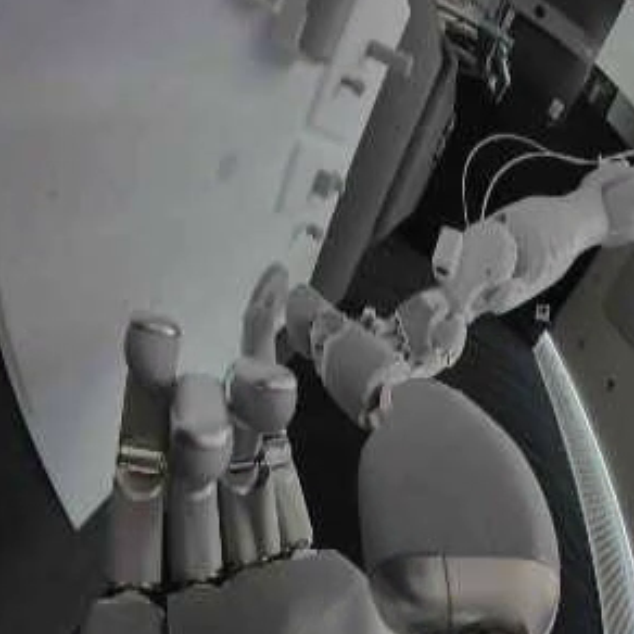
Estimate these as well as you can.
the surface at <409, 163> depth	90.7 centimetres
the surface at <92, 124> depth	8.1 centimetres
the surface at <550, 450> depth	132.6 centimetres
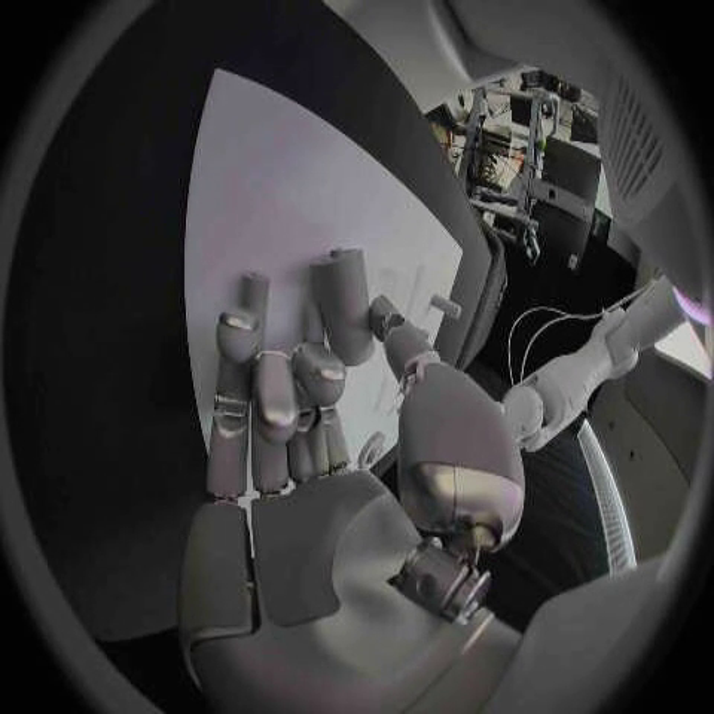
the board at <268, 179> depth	8.2 centimetres
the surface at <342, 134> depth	9.5 centimetres
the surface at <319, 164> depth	9.6 centimetres
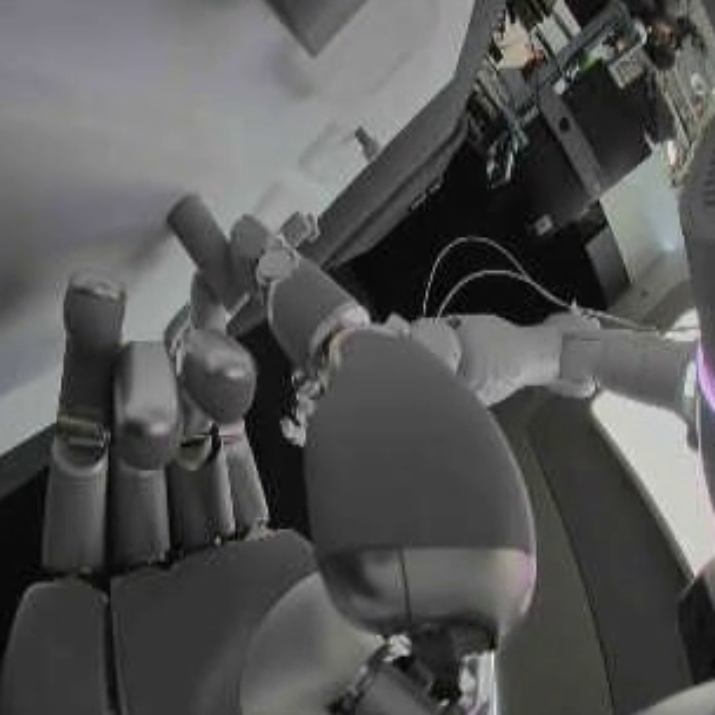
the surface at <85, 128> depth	5.4 centimetres
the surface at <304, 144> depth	17.4 centimetres
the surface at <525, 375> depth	46.6 centimetres
